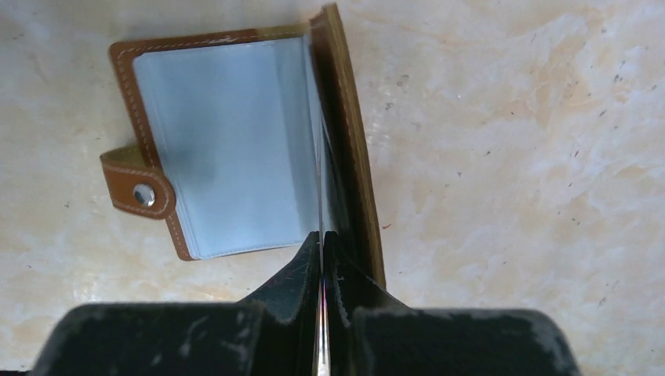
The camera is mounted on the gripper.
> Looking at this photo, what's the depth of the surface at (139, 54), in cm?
13.2 centimeters
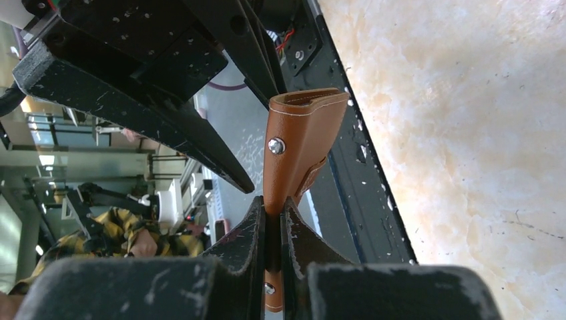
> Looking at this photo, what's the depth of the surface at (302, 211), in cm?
41.4 centimeters
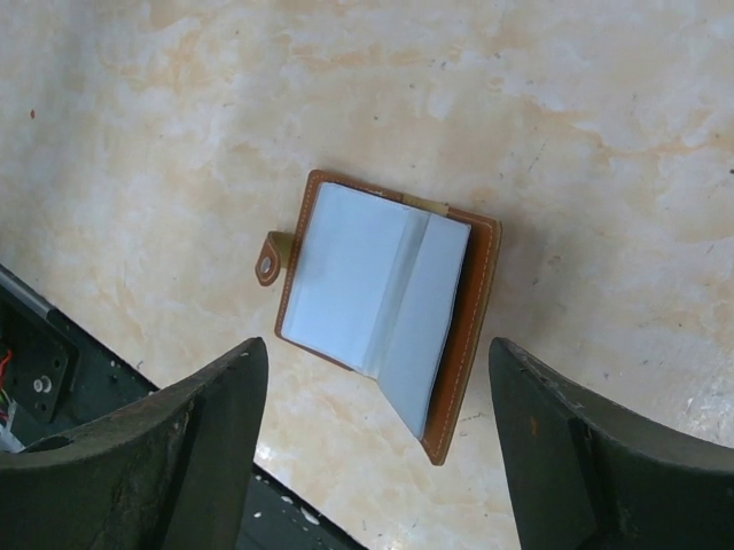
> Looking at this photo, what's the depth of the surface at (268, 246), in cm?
28.0 centimeters
